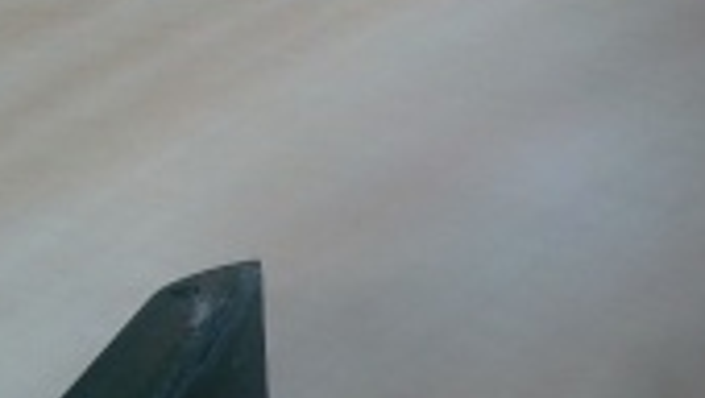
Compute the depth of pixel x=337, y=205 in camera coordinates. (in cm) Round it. The camera is 14 centimetres from pixel x=337, y=205.
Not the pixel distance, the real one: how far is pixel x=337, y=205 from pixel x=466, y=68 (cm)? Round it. It comes to 3 centimetres.
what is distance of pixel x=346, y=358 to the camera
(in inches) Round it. Looks like 5 inches.
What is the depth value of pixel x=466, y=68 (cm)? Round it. Maybe 15 centimetres.
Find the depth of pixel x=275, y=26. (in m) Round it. Around 0.16 metres.
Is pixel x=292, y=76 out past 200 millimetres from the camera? No.
